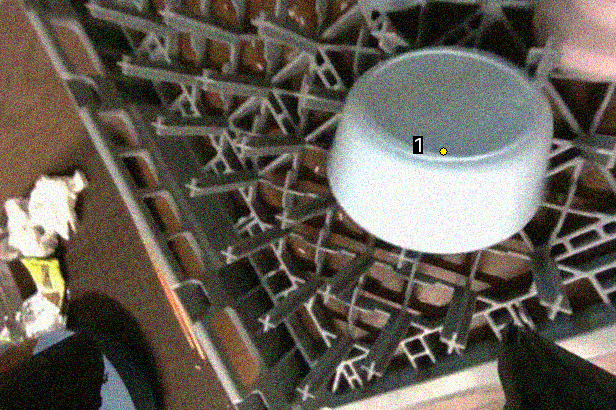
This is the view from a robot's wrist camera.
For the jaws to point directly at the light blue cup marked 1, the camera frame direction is up.
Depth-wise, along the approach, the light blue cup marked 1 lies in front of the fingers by 10.5 cm.
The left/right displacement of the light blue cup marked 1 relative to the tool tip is 6.7 cm right.
